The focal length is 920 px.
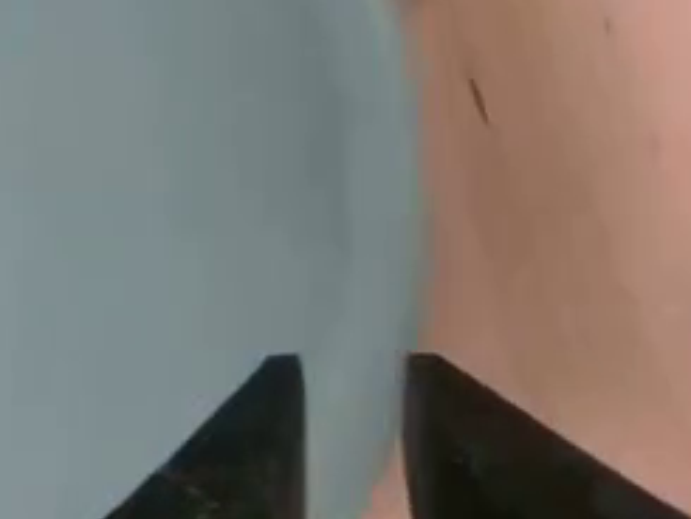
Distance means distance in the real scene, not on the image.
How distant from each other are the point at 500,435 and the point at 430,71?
9.7 centimetres

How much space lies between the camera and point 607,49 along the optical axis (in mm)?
150

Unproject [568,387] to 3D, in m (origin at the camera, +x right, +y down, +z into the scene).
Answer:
(0.037, 0.021, 0.157)

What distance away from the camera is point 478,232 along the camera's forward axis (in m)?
0.164

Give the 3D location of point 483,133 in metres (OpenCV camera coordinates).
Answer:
(0.024, -0.022, 0.162)

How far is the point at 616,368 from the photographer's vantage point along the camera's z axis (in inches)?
6.00

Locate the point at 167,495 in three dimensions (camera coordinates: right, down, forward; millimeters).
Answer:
(-14, 18, 71)

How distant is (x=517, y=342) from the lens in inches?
6.34

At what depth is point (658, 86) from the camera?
147 millimetres

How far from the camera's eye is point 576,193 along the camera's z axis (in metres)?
0.154

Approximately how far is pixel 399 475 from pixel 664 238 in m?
0.065

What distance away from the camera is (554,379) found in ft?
0.518

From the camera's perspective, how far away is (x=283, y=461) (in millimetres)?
79

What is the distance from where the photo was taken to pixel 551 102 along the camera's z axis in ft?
0.511
